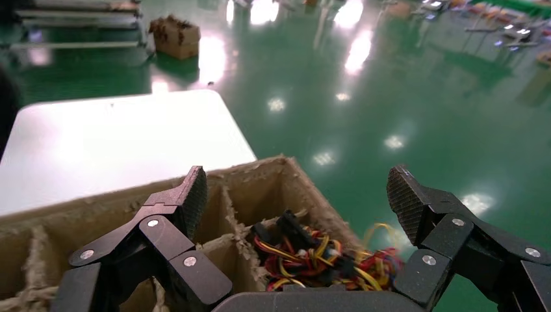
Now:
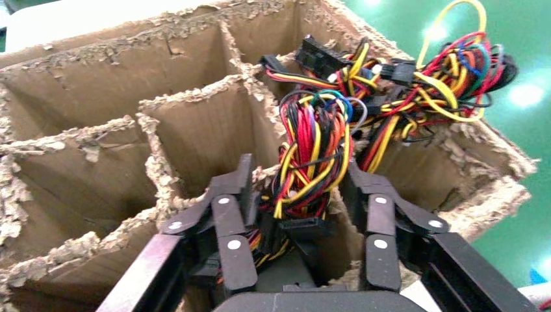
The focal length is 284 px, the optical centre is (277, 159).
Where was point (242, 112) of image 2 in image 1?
[230, 260]
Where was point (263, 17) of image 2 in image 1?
[254, 181]
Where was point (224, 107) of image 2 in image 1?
[217, 258]
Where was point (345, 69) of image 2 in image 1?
[311, 250]
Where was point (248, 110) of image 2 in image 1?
[235, 258]
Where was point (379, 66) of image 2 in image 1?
[335, 253]
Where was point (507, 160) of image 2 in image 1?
out of view
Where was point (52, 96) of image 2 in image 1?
[77, 234]
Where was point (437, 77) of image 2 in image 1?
[371, 272]
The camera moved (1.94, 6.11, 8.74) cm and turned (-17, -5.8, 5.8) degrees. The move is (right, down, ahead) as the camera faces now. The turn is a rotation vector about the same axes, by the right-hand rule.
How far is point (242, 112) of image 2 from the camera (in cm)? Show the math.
In image 1: (230, 260)
Lens distortion: small
Corrected for the turn = (230, 260) rotated by (17, 5.8, -5.8) degrees = (267, 174)
Parallax in y = 174 - 112 = 62 px
Pixels from centre = 174 - 159 = 15 px
Depth = (focal length * move down - pixels from centre * move ahead) / parallax = (284 * 6.11 - 15 * 8.74) / 62 = (1735.24 - 131.1) / 62 = 1604.14 / 62 = 25.9 cm
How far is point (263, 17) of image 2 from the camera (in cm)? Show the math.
In image 1: (254, 181)
Lens distortion: small
Corrected for the turn = (254, 181) rotated by (17, 5.8, -5.8) degrees = (281, 97)
Parallax in y = 97 - 17 = 80 px
Pixels from centre = 97 - 159 = -62 px
Depth = (focal length * move down - pixels from centre * move ahead) / parallax = (284 * 6.11 - (-62) * 8.74) / 80 = (1735.24 - (-541.88)) / 80 = 2277.12 / 80 = 28.5 cm
